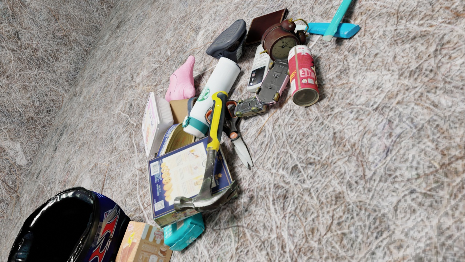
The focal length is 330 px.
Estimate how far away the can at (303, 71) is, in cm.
69.7
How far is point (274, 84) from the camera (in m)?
0.737
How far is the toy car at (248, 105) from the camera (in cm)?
78.6
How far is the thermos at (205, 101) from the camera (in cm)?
90.1
